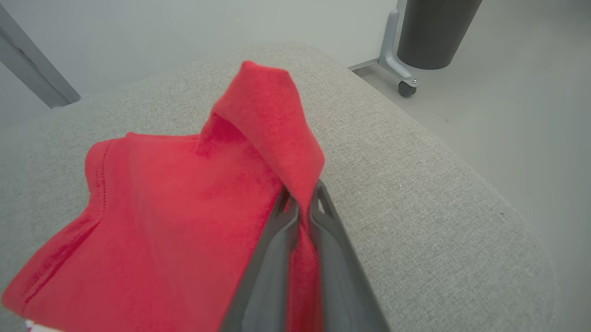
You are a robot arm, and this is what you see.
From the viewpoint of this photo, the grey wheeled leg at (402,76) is 87.1 cm away.
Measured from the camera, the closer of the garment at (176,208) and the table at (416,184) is the garment.
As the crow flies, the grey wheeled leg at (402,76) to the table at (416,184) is 82.1 cm.
